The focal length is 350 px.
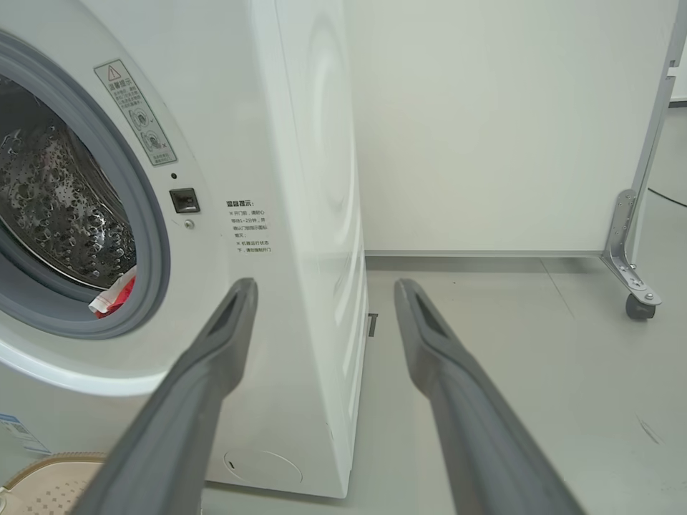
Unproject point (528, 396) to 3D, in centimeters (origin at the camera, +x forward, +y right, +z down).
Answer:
(62.0, 31.3, 23.6)

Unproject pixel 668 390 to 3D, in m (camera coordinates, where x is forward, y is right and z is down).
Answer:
(0.608, 0.539, 0.222)

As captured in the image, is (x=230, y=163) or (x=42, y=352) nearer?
(x=230, y=163)

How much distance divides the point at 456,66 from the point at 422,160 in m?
0.19

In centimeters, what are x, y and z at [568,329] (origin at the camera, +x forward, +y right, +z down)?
(75.3, 45.9, 14.7)

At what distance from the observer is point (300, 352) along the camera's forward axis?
32.5cm

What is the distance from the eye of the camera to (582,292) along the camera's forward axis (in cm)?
85.2

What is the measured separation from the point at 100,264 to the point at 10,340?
143mm

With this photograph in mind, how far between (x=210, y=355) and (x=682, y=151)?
7.185 feet

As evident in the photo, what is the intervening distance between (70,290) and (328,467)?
401 millimetres

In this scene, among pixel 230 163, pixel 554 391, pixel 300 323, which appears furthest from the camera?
pixel 554 391

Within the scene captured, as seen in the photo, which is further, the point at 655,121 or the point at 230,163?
the point at 655,121

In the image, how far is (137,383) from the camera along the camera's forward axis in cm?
39.7

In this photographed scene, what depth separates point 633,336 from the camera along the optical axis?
28.35 inches

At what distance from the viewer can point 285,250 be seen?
26.9 centimetres

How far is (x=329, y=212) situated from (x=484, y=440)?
1.107ft

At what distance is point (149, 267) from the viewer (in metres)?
0.31

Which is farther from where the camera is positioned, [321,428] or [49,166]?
[49,166]

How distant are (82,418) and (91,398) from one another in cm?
6.4

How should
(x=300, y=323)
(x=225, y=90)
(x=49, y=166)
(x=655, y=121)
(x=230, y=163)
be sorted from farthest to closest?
1. (x=655, y=121)
2. (x=49, y=166)
3. (x=300, y=323)
4. (x=230, y=163)
5. (x=225, y=90)

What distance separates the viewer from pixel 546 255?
89.2cm

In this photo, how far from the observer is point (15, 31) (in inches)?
8.51

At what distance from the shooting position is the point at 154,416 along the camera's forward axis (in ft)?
0.19
